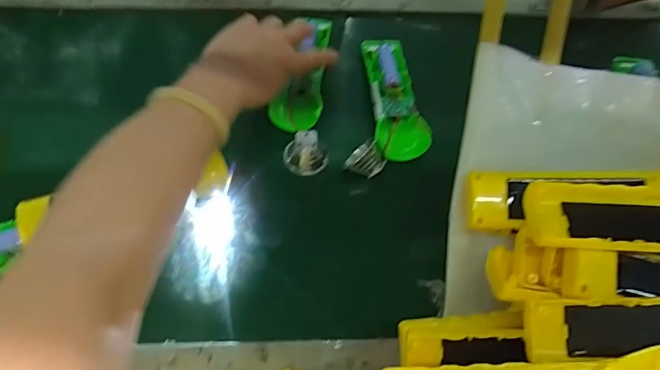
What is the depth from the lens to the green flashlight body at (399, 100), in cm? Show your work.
Edge pixels: (369, 40), (411, 160)
Actual size across the view ≈ 13.5 cm
Apparent size = √((411 − 369)² + (160 − 40)²) = 127 px
Focal length ≈ 460 px
Distance = focal length × actual size ÷ apparent size = 460 × 13.5 ÷ 127 = 48.9 cm
